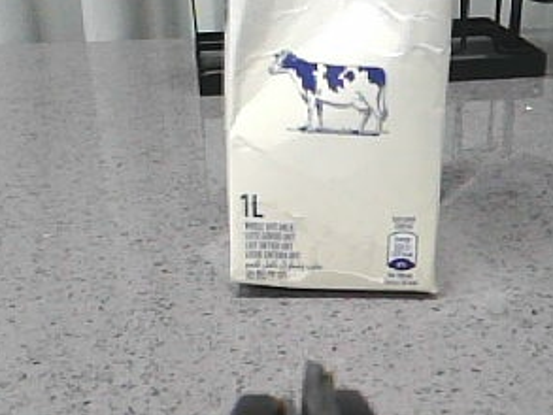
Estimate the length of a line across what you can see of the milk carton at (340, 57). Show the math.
Real size ~ 7.0 cm
Edge pixels: (227, 54), (448, 60)
Apparent size = sqrt((448 - 227)**2 + (60 - 54)**2) = 221 px
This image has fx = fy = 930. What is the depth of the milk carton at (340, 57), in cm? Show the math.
Depth = focal length * real size / apparent size = 930 * 7.0 / 221 = 29.5 cm
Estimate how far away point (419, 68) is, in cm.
29.3
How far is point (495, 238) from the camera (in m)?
0.377
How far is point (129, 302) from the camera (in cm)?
33.4
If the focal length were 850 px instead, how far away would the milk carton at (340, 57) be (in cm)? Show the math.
Depth = focal length * real size / apparent size = 850 * 7.0 / 221 = 26.9 cm
